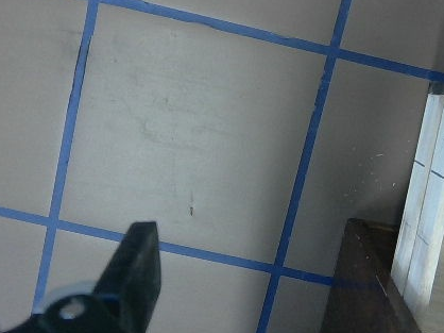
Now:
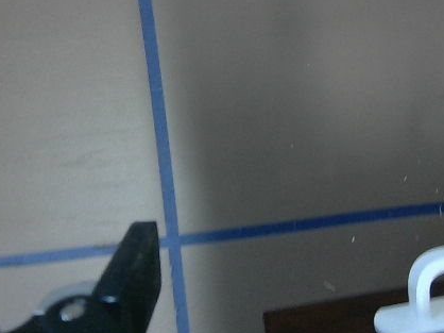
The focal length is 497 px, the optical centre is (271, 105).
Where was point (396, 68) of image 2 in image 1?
out of view
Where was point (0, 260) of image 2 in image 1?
[199, 18]
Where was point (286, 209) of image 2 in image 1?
[425, 58]
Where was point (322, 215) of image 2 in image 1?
out of view
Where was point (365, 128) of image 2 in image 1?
out of view
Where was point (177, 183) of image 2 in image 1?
[353, 7]
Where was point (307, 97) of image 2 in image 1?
out of view
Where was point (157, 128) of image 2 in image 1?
out of view
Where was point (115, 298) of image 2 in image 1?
on the gripper
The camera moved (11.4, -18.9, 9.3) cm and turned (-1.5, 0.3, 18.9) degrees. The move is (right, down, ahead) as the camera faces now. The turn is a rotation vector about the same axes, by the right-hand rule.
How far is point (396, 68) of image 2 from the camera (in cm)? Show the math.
Same point in image 1: out of view, so can't triangulate
Depth by eye ≈ 39.3 cm
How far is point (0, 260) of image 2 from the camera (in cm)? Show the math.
Same point in image 1: (199, 18)
Lens distortion: small
With the camera's turn undone = (199, 18) rotated by (1.5, -0.3, -18.9) degrees = (170, 33)
Disparity in y = 33 − 260 = -227 px
Pixels from centre = 33 − 105 = -72 px
Depth = (focal length × move down − pixels from centre × move ahead) ÷ disparity = (497 × (-18.9) − (-72) × 9.3) ÷ (-227) = (-9393.3 − (-669.6)) ÷ (-227) = -8723.7 ÷ (-227) = 38.4 cm
